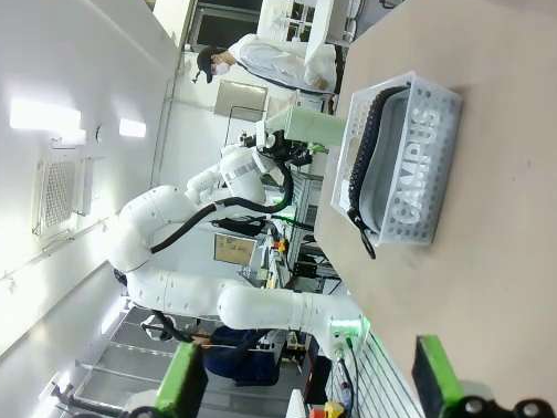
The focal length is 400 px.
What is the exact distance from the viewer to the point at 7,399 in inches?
83.68

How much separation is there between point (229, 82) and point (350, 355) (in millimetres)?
4649

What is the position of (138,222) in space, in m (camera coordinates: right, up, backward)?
(-0.362, -0.034, -0.995)

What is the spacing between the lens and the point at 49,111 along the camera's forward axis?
2.465 m

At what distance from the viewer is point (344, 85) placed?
1.136 metres

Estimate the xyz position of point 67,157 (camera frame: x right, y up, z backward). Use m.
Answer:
(-1.676, 0.420, -2.873)

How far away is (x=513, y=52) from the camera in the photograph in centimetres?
34.6

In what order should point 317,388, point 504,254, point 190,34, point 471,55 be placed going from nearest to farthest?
point 504,254, point 471,55, point 317,388, point 190,34

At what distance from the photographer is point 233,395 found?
381.4 centimetres

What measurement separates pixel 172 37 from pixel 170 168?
1956 millimetres

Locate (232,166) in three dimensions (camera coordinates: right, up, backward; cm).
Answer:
(-13.5, 12.5, -116.5)

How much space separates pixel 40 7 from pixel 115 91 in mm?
1674

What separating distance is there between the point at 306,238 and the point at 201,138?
300.0cm

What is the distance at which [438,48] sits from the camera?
1.754ft

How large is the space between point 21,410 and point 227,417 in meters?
1.986

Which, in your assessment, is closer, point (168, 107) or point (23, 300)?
point (23, 300)

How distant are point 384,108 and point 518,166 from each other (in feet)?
0.637

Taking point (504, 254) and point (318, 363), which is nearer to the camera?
point (504, 254)

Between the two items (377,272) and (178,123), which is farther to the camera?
(178,123)

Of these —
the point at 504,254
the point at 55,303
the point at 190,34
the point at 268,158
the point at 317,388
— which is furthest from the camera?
the point at 190,34

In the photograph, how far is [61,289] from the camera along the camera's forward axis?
3044 mm

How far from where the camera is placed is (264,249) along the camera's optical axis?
328.7 centimetres

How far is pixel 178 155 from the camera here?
5.262m
